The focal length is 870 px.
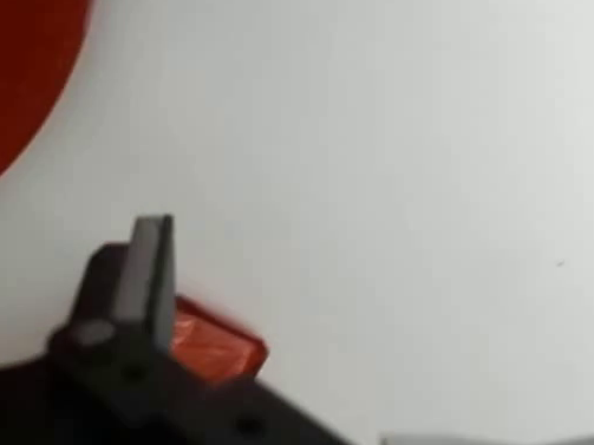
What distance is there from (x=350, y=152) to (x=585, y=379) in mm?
155

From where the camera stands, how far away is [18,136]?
273mm

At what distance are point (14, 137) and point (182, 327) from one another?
0.101 m

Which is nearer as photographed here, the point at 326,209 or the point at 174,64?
the point at 174,64

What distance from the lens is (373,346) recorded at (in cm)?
35.0

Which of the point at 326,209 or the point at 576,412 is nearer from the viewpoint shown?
the point at 326,209

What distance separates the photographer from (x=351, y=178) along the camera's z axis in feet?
0.968

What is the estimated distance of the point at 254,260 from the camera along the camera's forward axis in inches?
12.46

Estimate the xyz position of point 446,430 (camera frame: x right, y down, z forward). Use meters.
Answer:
(0.064, 0.089, 0.388)

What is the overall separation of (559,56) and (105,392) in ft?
0.699

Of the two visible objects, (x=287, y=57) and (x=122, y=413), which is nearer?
(x=122, y=413)

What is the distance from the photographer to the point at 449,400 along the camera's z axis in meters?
0.375

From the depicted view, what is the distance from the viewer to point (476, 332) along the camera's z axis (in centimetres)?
34.7

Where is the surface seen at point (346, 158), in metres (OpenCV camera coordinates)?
(0.016, -0.021, 0.289)

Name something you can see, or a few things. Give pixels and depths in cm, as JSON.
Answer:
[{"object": "packet", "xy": [213, 342], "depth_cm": 33.7}]

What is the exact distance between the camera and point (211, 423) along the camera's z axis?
9.3 cm

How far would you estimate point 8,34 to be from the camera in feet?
0.831

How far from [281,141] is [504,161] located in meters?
0.076
